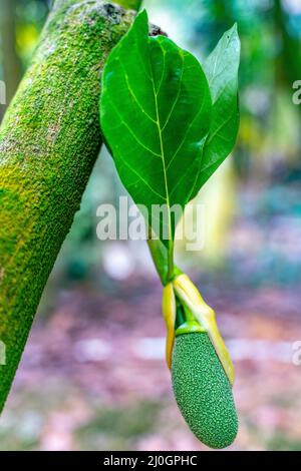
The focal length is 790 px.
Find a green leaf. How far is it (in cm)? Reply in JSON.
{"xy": [155, 119], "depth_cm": 35.0}
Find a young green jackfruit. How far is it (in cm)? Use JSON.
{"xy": [203, 390], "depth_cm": 35.8}
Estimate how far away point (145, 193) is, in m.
0.359
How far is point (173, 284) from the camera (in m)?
0.381
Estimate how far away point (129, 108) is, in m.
0.341
